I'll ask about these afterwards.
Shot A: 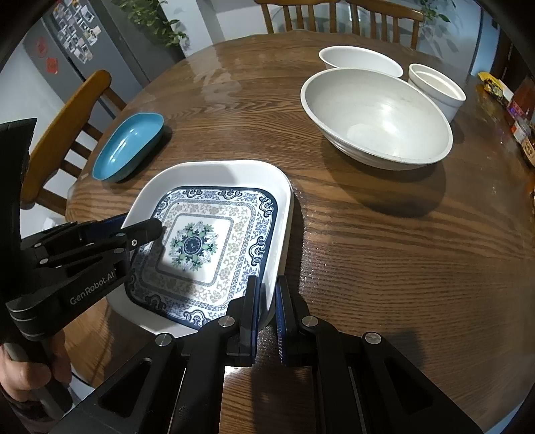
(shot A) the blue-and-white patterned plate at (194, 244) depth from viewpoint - 0.154 m
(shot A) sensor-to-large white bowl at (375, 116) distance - 0.178 m
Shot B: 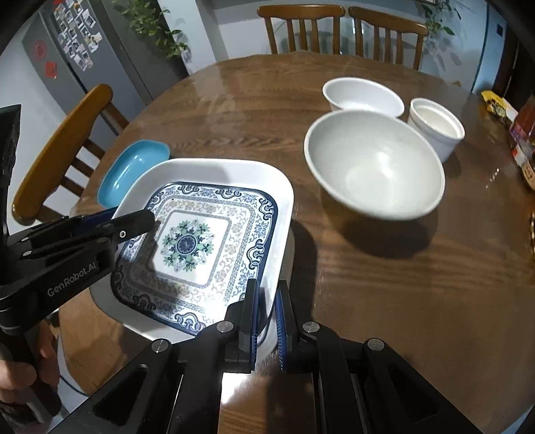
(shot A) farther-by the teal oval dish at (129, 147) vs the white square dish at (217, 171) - 0.085 m
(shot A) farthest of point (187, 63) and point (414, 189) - point (187, 63)
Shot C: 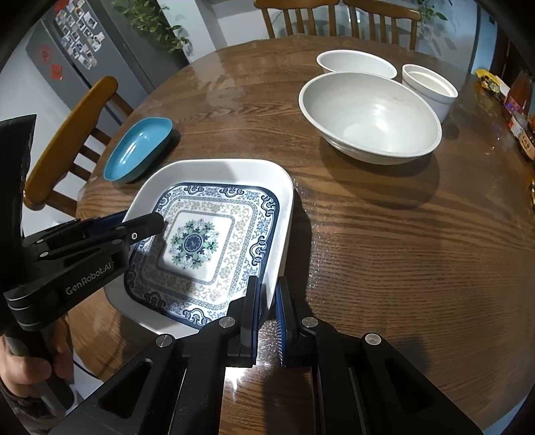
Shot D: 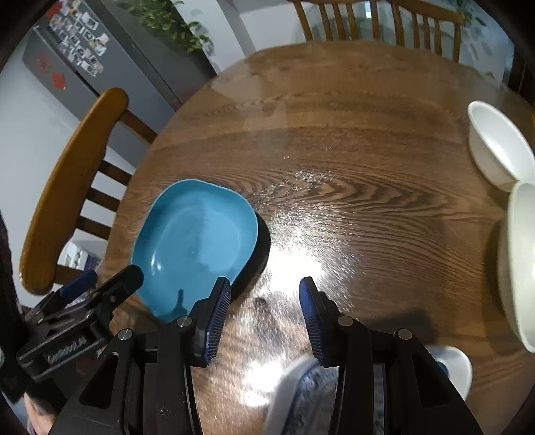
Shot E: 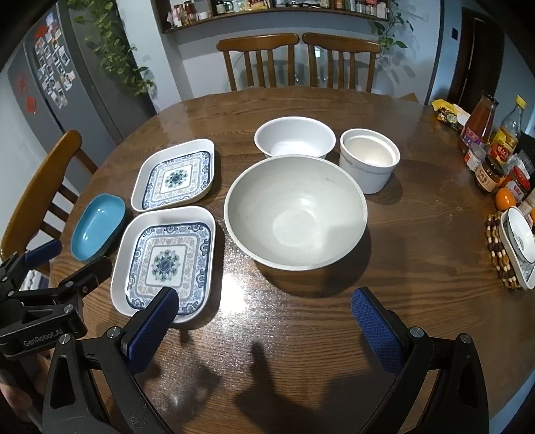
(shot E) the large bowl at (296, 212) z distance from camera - 0.248 m
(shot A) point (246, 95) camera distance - 0.250 m
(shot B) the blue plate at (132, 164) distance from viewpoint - 0.302 m
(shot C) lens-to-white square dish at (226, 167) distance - 0.171 m
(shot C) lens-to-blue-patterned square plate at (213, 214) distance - 0.165 m
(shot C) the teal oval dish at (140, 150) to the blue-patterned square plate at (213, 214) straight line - 0.235 m
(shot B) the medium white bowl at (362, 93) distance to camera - 0.268 m
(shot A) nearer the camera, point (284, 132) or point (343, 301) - point (343, 301)
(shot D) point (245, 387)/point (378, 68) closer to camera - point (245, 387)
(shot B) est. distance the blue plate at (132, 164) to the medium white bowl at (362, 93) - 0.390 m
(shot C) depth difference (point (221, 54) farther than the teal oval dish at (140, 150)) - 0.137 m
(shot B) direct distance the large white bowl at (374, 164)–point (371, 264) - 0.116 m
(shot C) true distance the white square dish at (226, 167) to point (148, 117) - 0.330 m
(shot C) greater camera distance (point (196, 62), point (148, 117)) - point (196, 62)
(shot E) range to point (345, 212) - 0.210 m
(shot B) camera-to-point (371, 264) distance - 0.178 m
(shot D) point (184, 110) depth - 0.322 m
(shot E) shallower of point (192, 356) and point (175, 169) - point (192, 356)
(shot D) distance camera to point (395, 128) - 0.173 m
